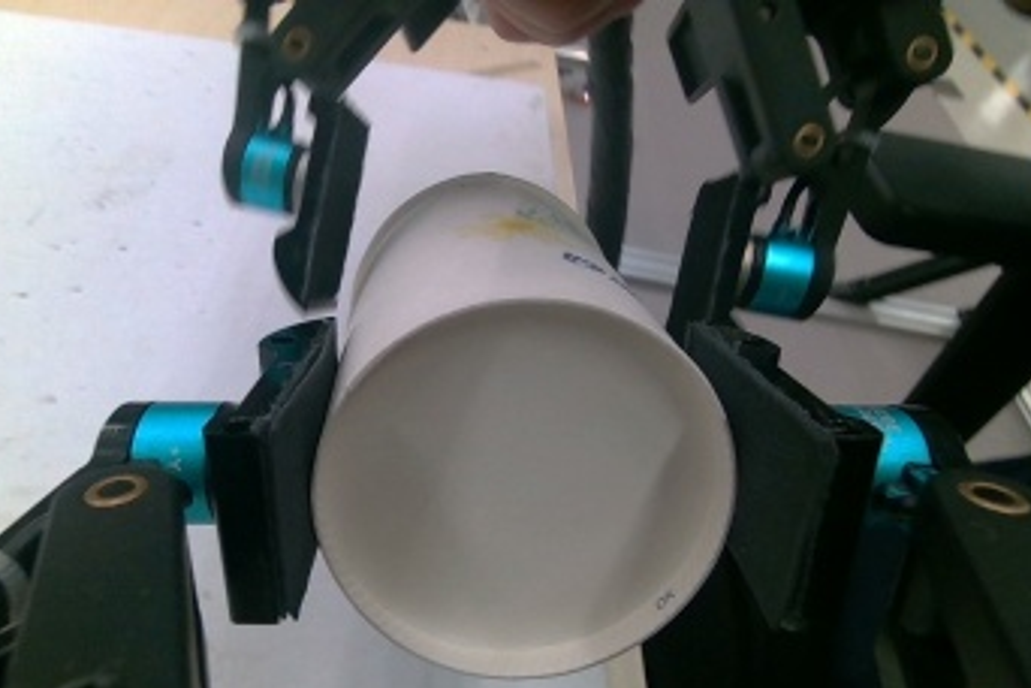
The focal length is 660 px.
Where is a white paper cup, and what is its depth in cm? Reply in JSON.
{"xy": [526, 475], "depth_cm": 8.4}
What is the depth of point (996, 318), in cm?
38.5
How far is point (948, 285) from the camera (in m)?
1.287
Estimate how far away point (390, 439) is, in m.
0.082
